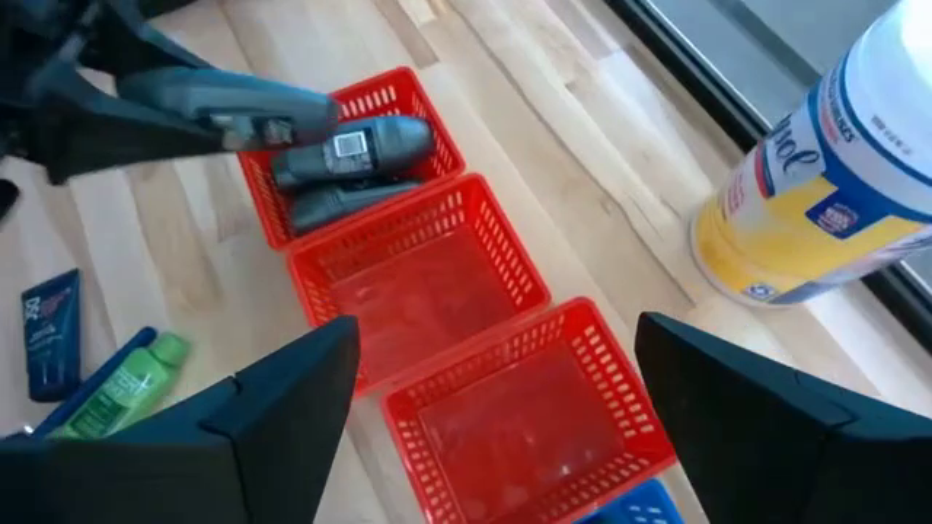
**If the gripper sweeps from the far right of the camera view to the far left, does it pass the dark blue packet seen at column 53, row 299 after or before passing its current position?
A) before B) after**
B

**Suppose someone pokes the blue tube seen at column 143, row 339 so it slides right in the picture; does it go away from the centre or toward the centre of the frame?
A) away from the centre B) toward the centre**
B

